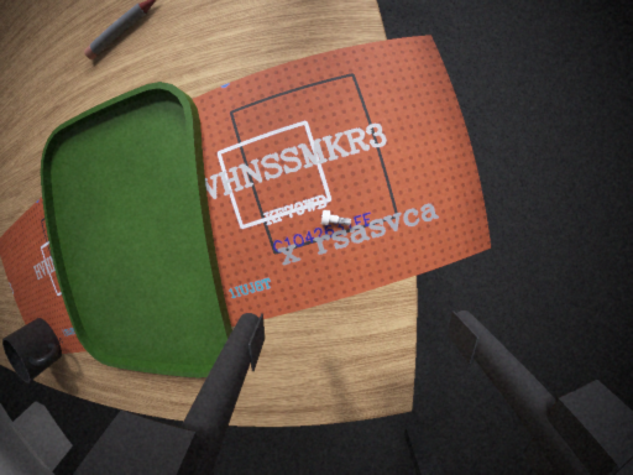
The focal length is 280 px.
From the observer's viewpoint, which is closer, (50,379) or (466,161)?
(466,161)

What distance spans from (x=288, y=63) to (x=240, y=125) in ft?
0.222

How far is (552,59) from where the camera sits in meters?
0.761

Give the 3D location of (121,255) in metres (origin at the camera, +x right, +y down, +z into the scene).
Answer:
(-0.197, 0.018, 0.229)

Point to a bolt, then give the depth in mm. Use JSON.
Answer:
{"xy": [334, 219], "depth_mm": 216}

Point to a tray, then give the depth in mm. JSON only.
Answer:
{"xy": [136, 233], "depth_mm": 225}

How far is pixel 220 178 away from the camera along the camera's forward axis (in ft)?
0.718

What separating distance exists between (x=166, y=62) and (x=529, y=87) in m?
1.305

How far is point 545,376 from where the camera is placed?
42.27 inches

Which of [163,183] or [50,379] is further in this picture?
[50,379]

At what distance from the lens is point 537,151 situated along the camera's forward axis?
2.799ft

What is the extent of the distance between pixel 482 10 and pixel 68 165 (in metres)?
1.436

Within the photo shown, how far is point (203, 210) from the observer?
0.211 metres

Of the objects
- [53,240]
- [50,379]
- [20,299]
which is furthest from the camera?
[50,379]

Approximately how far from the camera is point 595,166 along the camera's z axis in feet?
2.786

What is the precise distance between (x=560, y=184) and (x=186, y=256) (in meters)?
1.399

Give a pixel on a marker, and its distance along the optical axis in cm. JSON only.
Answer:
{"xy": [118, 29], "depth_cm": 17.4}

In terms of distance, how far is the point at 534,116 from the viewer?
2.707 feet

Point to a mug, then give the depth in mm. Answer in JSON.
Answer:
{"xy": [35, 346], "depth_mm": 213}

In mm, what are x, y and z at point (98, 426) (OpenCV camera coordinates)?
(-1573, 1359, 1196)

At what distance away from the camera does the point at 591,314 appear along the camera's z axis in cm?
100.4
